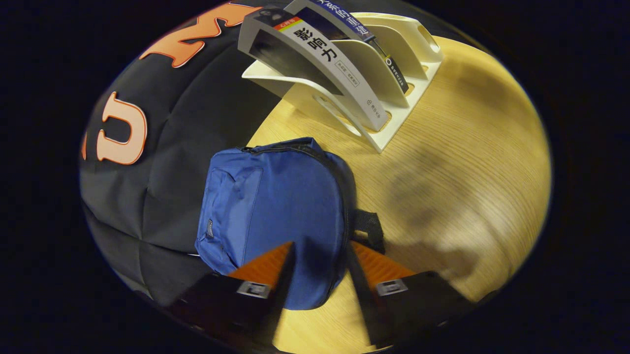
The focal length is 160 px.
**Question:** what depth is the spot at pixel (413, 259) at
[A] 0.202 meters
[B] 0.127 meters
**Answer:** [B] 0.127 meters

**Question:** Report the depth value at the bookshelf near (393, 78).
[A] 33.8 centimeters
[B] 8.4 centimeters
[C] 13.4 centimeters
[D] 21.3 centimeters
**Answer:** [C] 13.4 centimeters

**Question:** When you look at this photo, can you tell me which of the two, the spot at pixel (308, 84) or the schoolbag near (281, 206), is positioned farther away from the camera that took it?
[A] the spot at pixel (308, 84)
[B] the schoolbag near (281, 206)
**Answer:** [B] the schoolbag near (281, 206)

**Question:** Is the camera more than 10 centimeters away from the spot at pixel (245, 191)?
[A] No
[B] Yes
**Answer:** [B] Yes

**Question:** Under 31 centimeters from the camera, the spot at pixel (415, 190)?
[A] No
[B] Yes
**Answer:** [B] Yes

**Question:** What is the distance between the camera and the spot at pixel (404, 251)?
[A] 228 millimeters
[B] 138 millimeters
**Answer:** [B] 138 millimeters

